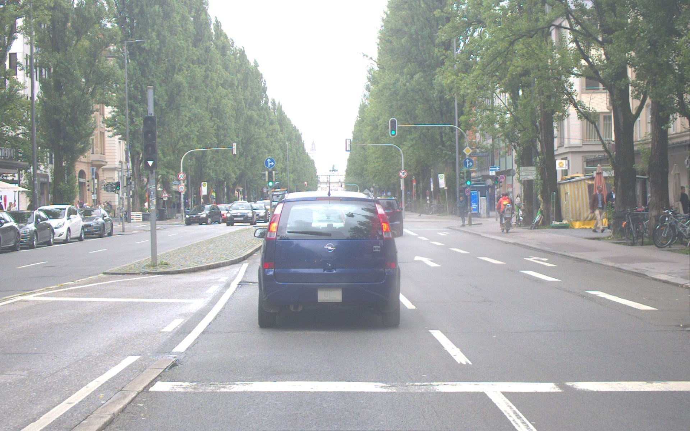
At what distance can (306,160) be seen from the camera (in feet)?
226

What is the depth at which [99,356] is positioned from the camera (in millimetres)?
11938

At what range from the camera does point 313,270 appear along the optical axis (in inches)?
538

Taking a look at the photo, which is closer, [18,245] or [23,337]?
[23,337]

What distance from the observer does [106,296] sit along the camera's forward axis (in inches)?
747

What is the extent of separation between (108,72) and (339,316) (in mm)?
62235

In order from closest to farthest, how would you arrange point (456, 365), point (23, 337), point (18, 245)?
point (456, 365) < point (23, 337) < point (18, 245)

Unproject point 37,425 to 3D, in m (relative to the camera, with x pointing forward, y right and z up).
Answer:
(8.08, -2.00, -1.40)

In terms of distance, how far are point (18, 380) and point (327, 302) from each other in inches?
170

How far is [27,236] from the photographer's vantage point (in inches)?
1681

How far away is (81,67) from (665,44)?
1783 inches

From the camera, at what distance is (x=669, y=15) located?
31.6 m

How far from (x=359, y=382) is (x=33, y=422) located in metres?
3.09

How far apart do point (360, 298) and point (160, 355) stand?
8.46 feet

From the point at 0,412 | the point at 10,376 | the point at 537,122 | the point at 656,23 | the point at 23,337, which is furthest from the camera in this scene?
the point at 537,122

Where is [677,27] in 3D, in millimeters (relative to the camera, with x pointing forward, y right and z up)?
(31773, 8646, 4713)

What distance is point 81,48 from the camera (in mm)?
72506

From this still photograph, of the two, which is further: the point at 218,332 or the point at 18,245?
the point at 18,245

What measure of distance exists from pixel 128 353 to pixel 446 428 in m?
4.75

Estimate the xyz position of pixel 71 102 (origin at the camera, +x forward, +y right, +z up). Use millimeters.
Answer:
(72139, -15894, 6302)

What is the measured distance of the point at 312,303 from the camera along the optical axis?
1364 cm

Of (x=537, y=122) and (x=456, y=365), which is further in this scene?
(x=537, y=122)

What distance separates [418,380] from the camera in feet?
33.8
